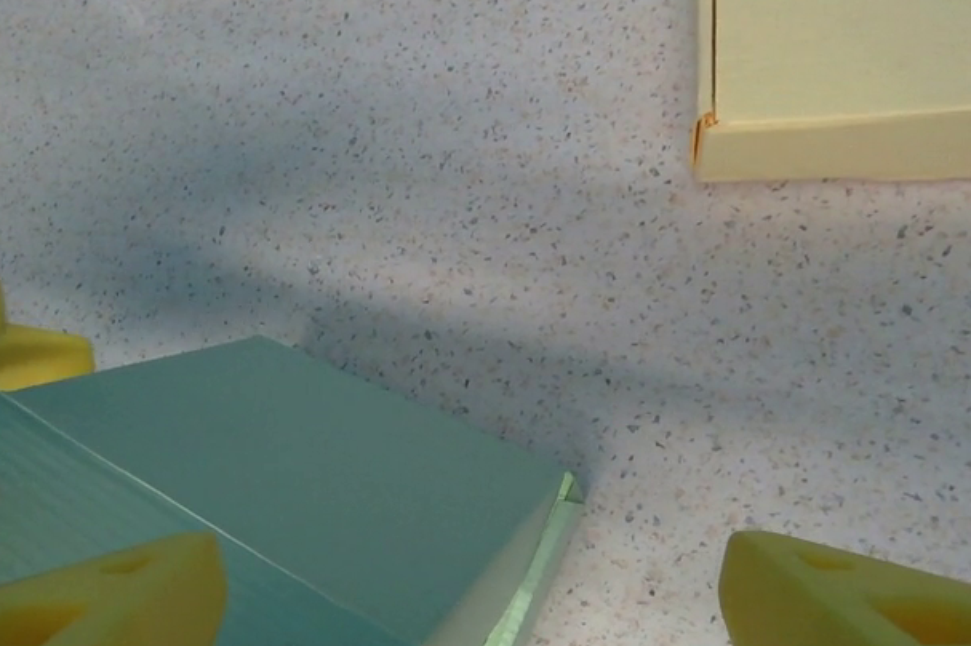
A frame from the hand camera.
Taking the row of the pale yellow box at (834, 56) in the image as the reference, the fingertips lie below it.
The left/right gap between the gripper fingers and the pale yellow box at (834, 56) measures 5 inches to the right.
